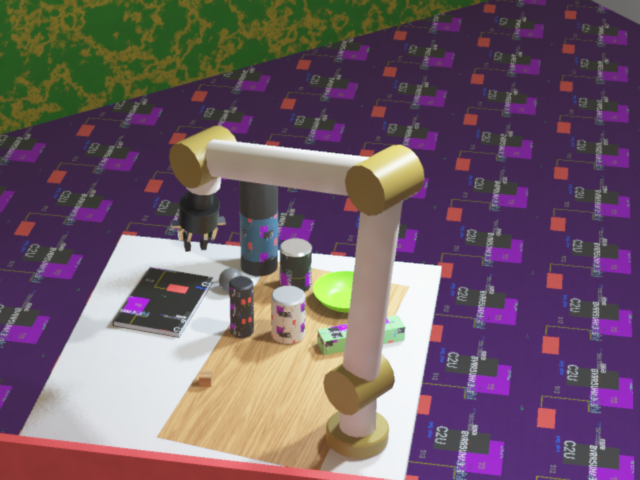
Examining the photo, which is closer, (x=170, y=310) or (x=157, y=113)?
(x=170, y=310)

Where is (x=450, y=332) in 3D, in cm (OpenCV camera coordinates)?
(41.7, 29.5, 489.1)

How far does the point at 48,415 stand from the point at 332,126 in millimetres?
3092

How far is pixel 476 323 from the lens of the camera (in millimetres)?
4935

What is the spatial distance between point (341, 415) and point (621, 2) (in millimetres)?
4404

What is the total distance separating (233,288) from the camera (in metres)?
3.305

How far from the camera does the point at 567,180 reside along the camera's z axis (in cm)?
572.2

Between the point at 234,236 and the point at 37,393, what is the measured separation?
1.051 meters

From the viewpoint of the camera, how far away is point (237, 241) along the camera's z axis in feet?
17.498

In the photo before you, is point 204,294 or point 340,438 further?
point 204,294

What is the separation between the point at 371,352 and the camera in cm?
291.9

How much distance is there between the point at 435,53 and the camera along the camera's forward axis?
261.39 inches

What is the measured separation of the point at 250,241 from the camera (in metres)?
3.533

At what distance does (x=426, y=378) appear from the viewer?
15.373ft

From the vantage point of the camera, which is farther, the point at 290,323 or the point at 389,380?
the point at 290,323

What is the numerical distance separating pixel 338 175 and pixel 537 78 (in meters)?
3.835

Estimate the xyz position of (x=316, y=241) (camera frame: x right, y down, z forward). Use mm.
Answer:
(-12, 5, 5340)

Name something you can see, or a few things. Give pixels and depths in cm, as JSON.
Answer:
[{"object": "book", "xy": [163, 302], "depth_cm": 346.2}]
